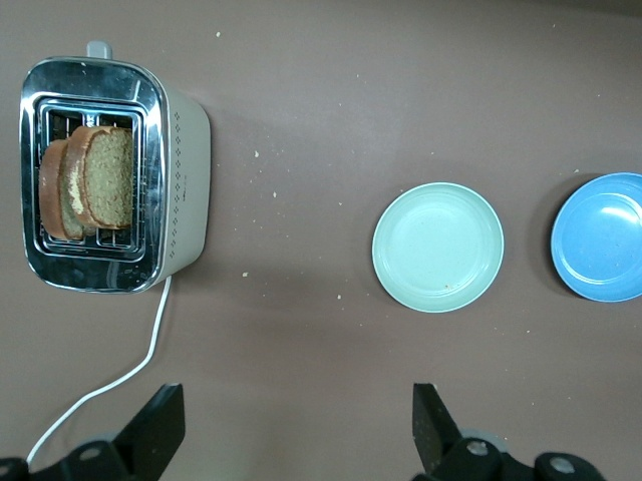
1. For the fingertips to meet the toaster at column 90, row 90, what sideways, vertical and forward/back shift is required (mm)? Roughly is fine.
228 mm to the left, 198 mm up and 245 mm forward, relative to the hand.
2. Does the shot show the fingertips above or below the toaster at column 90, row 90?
In the shot, the fingertips are below the toaster at column 90, row 90.
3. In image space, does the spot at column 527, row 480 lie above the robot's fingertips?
No.
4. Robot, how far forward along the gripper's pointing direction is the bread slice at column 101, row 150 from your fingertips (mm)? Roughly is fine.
232 mm or so.
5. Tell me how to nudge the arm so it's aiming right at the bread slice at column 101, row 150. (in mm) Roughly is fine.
Go 212 mm to the left and 136 mm up.
